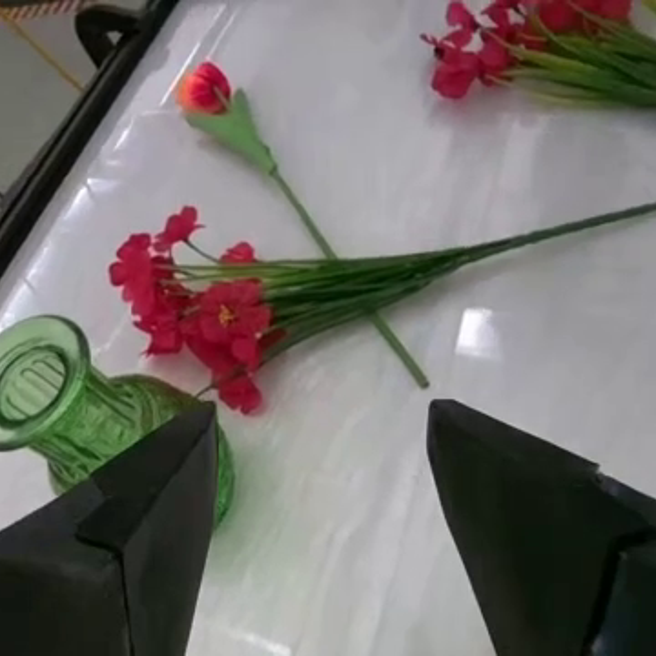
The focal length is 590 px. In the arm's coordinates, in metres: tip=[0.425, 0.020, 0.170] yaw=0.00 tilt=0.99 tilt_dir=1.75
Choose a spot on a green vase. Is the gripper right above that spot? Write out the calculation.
Green vase: pixel (41, 403)
Spot straight below the gripper: (403, 612)
Gap right in the picture ~ -0.101 m
Gap up in the picture ~ 0.046 m
Picture right, in the arm's axes = (cos(yaw), sin(yaw)) = (cos(0.00), sin(0.00)) = (1.000, 0.000)
Picture up, in the arm's axes = (-sin(yaw), cos(yaw)) = (0.000, 1.000)
Move = gap right * picture right + gap up * picture up = -0.101 * (1.000, 0.000) + 0.046 * (0.000, 1.000) = (-0.101, 0.046) m
Goal = tip + move = (0.425, 0.020) + (-0.101, 0.046) = (0.324, 0.066) m
Length of the move = sqrt((-0.101)**2 + 0.046**2) = 0.111 m
Lined up (within 0.02 m)? 0.111 >= 0.02, so no
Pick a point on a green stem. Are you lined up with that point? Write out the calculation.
Green stem: pixel (285, 188)
Spot straight below the gripper: (403, 612)
Gap right in the picture ~ -0.041 m
Gap up in the picture ~ 0.254 m
Picture right, in the arm's axes = (cos(yaw), sin(yaw)) = (cos(0.00), sin(0.00)) = (1.000, 0.000)
Picture up, in the arm's axes = (-sin(yaw), cos(yaw)) = (0.000, 1.000)
Move = gap right * picture right + gap up * picture up = -0.041 * (1.000, 0.000) + 0.254 * (0.000, 1.000) = (-0.041, 0.254) m
Goal = tip + move = (0.425, 0.020) + (-0.041, 0.254) = (0.384, 0.274) m
Length of the move = sqrt((-0.041)**2 + 0.254**2) = 0.257 m
Lined up (within 0.02 m)? 0.257 >= 0.02, so no
